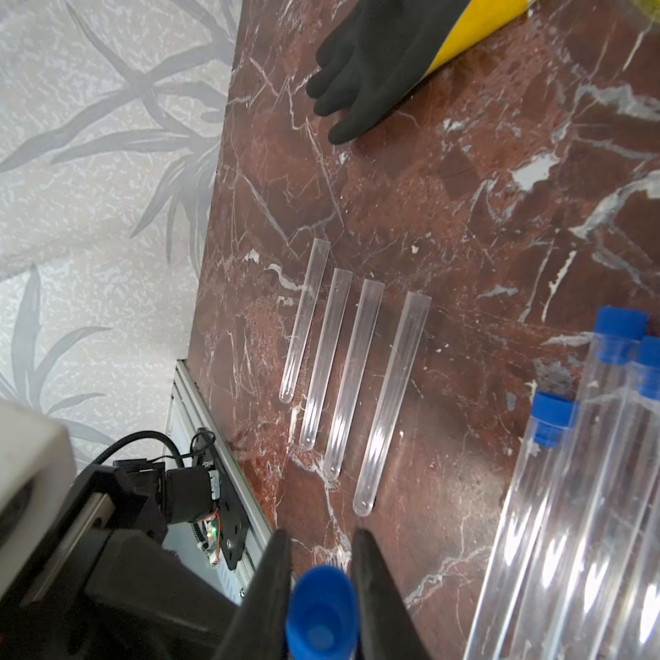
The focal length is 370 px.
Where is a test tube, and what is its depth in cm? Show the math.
Pixel: (417, 303)
Edges: (357, 514), (420, 294)
Span in pixels = √((420 - 357)² + (514 - 294)²) = 229 px
True span ≈ 15.6 cm
Depth = focal length · true span / span in pixels = 370 · 15.6 / 229 = 25.2 cm
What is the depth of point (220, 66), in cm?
62.0
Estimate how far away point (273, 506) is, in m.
0.382
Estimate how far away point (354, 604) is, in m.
0.076
